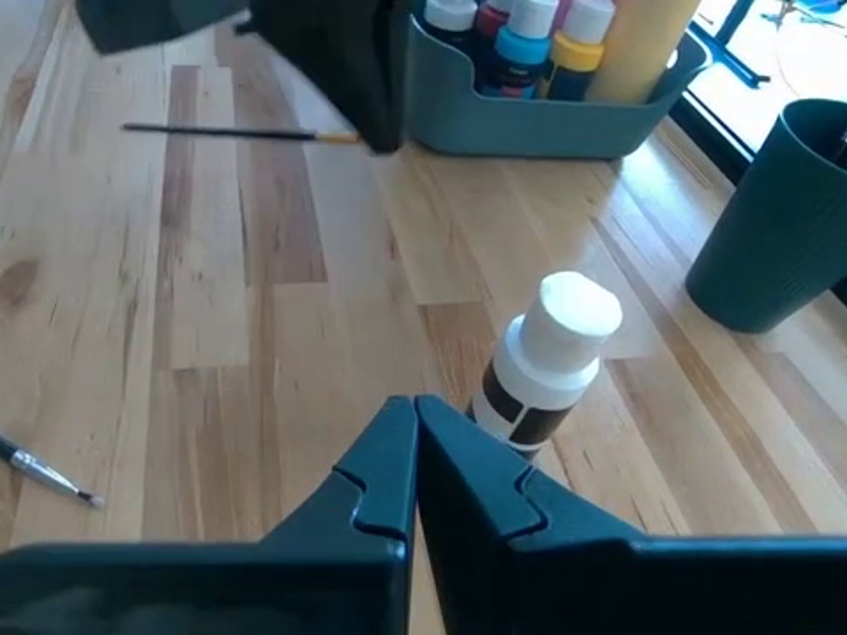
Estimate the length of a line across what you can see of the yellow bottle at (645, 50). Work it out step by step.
Real size ≈ 4.2 cm
Edges: (608, 39), (668, 58)
Size in the image = sqrt((668 - 608)^2 + (58 - 39)^2) = 63 px
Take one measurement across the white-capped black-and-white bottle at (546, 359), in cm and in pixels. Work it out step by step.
Real size ≈ 3.2 cm
Edges: (504, 332), (587, 387)
Size in the image = sqrt((587 - 504)^2 + (387 - 332)^2) = 100 px
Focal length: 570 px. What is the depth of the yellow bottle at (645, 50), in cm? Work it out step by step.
Distance = focal length * real size / size in the image = 570 * 4.2 / 63 = 38.0 cm
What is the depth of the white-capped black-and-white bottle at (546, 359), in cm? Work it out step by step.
Distance = focal length * real size / size in the image = 570 * 3.2 / 100 = 18.2 cm
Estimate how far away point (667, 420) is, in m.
0.278
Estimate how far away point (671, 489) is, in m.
0.253
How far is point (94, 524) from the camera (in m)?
0.210
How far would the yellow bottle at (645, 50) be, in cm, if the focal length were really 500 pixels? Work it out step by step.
Distance = focal length * real size / size in the image = 500 * 4.2 / 63 = 33.3 cm
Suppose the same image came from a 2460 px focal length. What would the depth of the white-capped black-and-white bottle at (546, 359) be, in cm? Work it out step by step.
Distance = focal length * real size / size in the image = 2460 * 3.2 / 100 = 78.7 cm
